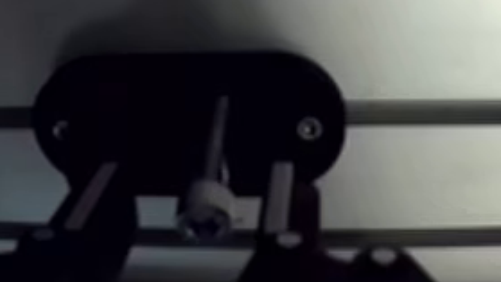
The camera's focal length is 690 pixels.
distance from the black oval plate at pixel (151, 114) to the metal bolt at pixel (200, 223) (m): 0.049
